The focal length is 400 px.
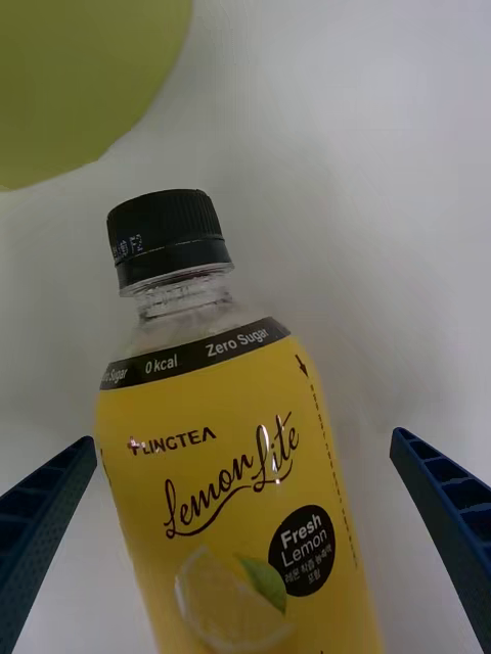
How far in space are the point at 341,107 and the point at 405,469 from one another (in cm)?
12.9

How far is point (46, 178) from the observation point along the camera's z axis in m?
0.14

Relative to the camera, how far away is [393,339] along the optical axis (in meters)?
0.15

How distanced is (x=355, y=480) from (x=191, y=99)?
0.502 feet

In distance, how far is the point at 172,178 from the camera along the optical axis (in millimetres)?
144

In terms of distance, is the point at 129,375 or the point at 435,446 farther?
the point at 435,446

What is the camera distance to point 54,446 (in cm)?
14.8

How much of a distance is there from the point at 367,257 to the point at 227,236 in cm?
5.2

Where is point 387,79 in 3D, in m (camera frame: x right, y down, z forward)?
(0.052, -0.090, 0.144)

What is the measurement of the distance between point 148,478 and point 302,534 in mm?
37

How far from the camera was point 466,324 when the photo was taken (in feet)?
0.49

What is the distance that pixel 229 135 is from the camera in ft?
0.47

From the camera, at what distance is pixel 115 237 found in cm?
10.4

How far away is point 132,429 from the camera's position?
0.09 m

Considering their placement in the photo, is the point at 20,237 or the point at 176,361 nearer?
the point at 176,361

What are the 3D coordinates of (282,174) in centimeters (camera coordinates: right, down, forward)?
(1.4, -5.6, 14.5)

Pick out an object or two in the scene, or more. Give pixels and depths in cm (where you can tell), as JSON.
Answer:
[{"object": "yellow-labelled clear plastic bottle", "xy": [219, 481]}, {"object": "ridged black screw cap", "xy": [164, 236], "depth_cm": 9.9}]

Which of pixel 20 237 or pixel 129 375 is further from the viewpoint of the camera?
pixel 20 237
